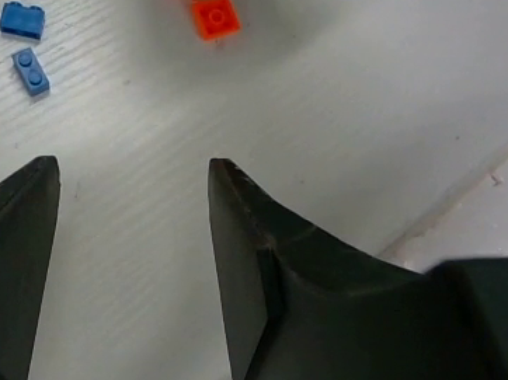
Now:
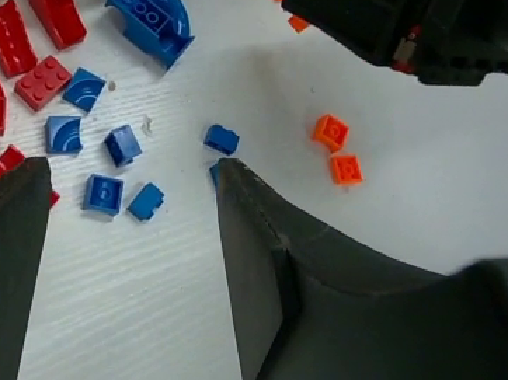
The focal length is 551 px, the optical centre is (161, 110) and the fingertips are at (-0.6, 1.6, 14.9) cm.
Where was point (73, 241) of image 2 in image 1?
out of view
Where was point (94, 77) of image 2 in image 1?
out of view
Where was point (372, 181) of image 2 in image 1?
[254, 25]
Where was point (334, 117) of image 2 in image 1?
out of view
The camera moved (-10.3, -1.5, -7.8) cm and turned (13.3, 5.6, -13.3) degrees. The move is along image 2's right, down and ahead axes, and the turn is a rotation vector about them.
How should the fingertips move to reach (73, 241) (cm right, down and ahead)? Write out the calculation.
Match in image 1: out of view, so can't triangulate
Depth ~ 25.0 cm
Right of the camera = (x - centre x) * depth / focal length = (73 - 161) * 25.0 / 551 = -4.0 cm
Down from the camera = (y - centre y) * depth / focal length = (241 - 110) * 25.0 / 551 = 5.9 cm
Offset = (right, down, depth) - fingertips = (-4.0, 5.9, 25.0) - (-0.6, 1.6, 14.9) = (-3.4, 4.3, 10.1) cm
Is that point where the fingertips would close? no
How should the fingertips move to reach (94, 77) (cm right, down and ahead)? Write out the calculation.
Match in image 1: out of view, so can't triangulate
Depth ~ 27.4 cm
Right of the camera = (x - centre x) * depth / focal length = (94 - 161) * 27.4 / 551 = -3.3 cm
Down from the camera = (y - centre y) * depth / focal length = (77 - 110) * 27.4 / 551 = -1.6 cm
Offset = (right, down, depth) - fingertips = (-3.3, -1.6, 27.4) - (-0.6, 1.6, 14.9) = (-2.7, -3.2, 12.5) cm
Is that point where the fingertips would close? no
